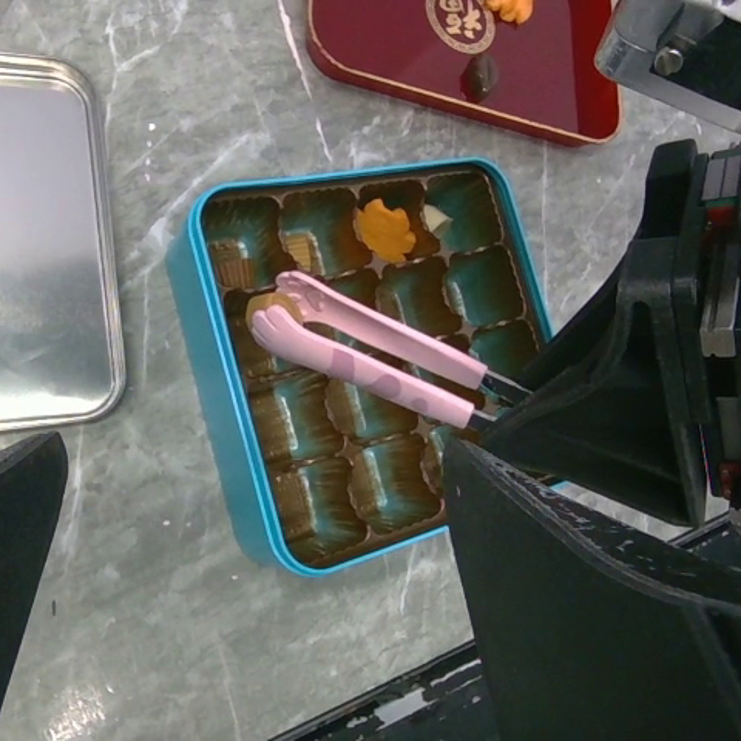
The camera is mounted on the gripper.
In this wrist-cam shot, is the teal tin near (x=326, y=454) on the left or the right side of the fingers?
Right.
How far must the fingertips go to be at the red tray near (x=382, y=45)?
36.1 cm.
how far ahead of the gripper tips is the teal tin near (x=326, y=454) along its axis
10.6 cm.
